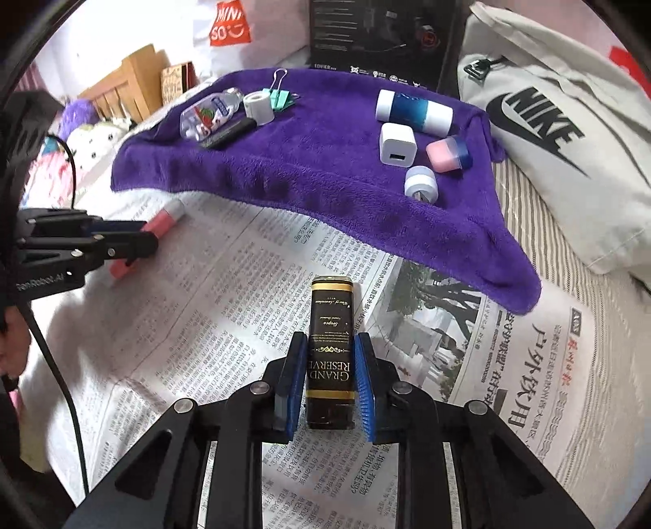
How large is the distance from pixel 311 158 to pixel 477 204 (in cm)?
12.9

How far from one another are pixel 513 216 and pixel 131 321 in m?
0.304

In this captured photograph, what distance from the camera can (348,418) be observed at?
101mm

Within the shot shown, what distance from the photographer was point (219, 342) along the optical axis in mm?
123

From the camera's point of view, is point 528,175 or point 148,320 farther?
point 528,175

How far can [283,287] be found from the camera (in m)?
0.139

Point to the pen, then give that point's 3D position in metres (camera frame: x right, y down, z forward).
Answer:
(163,222), at (-0.121, -0.040, 0.149)

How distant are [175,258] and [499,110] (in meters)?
0.337

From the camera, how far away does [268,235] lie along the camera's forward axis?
15.5 centimetres

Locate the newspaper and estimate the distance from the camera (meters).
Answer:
(183, 346), 0.120 meters

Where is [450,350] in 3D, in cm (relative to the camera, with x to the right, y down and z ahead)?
(6.5, 4.0, 12.1)

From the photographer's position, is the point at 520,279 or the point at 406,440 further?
the point at 520,279

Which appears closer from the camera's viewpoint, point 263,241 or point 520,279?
point 520,279

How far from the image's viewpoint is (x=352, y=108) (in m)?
0.230

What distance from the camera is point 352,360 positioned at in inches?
4.34

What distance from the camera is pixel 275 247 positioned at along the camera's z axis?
15.1 centimetres

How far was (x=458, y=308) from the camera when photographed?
131 millimetres

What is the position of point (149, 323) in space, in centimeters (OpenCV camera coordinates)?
(-11.4, 2.9, 12.5)

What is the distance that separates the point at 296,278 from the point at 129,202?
197 mm
